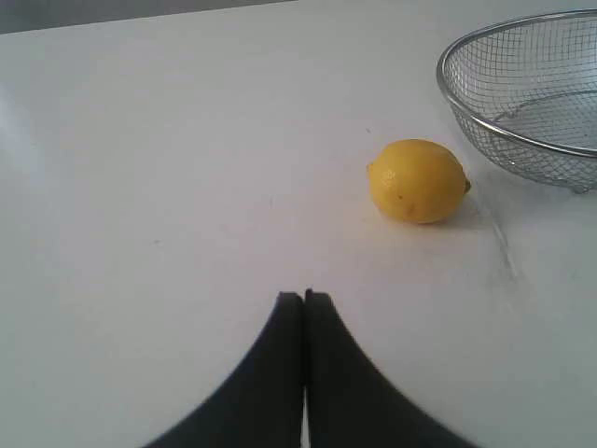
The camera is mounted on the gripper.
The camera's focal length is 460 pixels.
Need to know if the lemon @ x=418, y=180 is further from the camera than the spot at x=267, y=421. yep
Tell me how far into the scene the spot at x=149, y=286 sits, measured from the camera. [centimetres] Around 28.5 centimetres.
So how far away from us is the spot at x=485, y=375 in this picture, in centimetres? Roughly 23.1 centimetres.
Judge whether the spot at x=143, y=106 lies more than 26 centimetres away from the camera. yep
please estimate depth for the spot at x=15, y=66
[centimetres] Maybe 55.6 centimetres.
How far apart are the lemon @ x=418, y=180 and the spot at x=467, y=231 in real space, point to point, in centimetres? Roughly 6.0 centimetres in a straight line.
